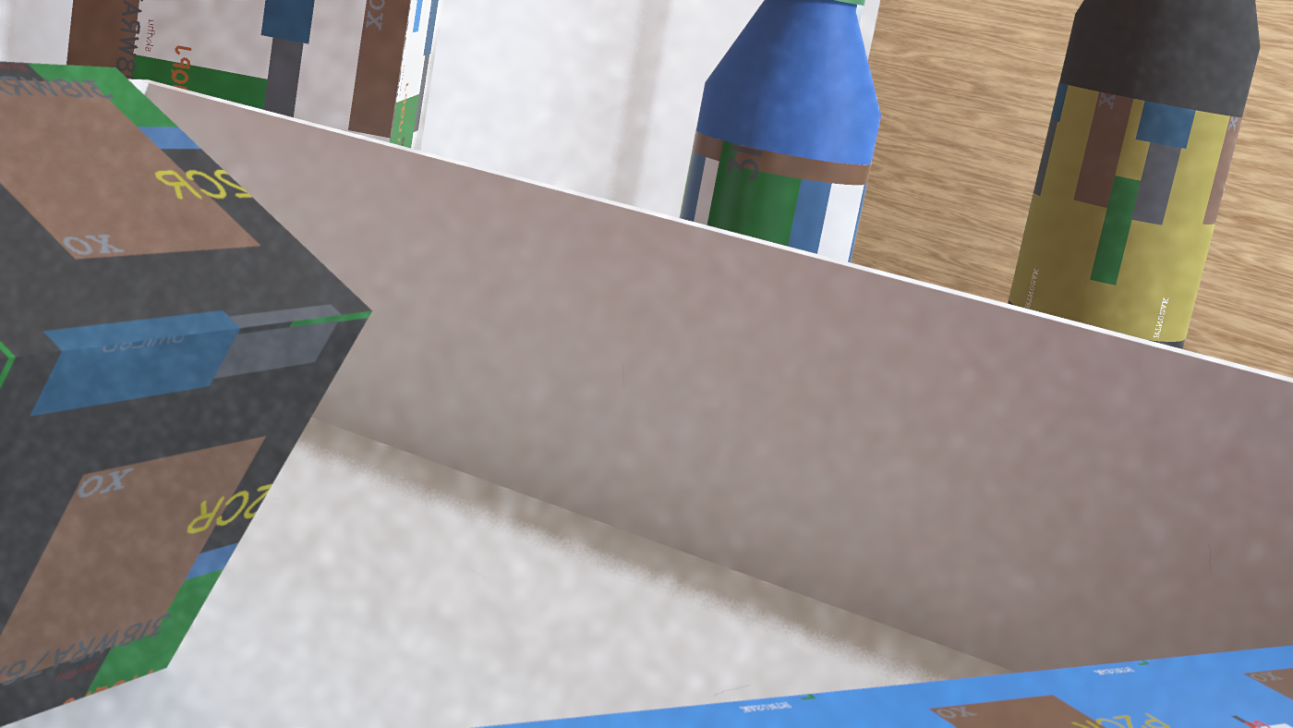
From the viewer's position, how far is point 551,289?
0.397 m

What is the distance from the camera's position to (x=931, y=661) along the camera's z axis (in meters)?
0.349

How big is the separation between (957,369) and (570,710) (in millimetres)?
111

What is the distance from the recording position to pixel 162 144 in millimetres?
261

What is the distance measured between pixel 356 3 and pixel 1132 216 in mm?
252

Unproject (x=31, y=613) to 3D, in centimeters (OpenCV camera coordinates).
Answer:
(-8.5, 3.5, 23.9)

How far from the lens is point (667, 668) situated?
1.052ft

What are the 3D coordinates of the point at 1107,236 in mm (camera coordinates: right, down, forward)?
(148, -41, 554)

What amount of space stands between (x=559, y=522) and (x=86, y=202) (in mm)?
176

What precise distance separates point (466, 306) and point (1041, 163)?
25.1 cm

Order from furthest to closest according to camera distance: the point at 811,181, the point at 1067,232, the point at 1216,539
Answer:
1. the point at 1067,232
2. the point at 811,181
3. the point at 1216,539

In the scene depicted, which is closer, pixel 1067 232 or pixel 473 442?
pixel 473 442

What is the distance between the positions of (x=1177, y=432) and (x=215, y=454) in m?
0.183

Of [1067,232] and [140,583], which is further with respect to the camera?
[1067,232]

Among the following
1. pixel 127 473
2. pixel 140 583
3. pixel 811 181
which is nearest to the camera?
pixel 127 473

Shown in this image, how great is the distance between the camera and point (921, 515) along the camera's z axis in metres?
0.358

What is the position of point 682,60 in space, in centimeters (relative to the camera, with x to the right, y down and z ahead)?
(7.9, -67.3, 382.3)

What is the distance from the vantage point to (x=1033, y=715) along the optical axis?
22.5 cm

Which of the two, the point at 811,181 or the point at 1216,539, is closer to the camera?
the point at 1216,539

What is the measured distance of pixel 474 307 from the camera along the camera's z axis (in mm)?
408

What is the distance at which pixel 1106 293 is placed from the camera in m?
0.557

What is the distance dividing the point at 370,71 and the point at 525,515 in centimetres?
16.1

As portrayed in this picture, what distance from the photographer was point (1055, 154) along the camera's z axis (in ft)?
1.864
